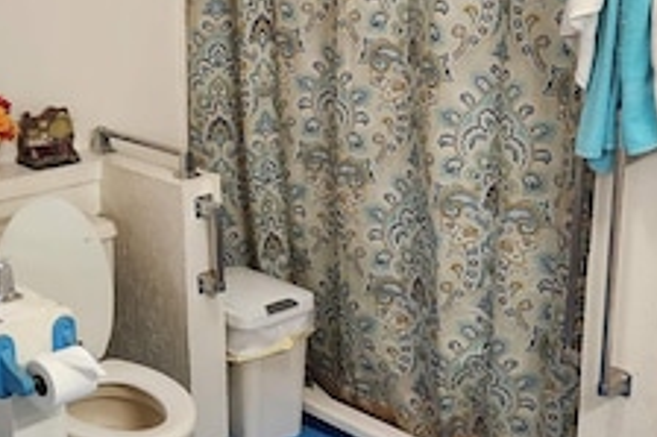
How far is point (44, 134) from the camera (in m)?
3.035
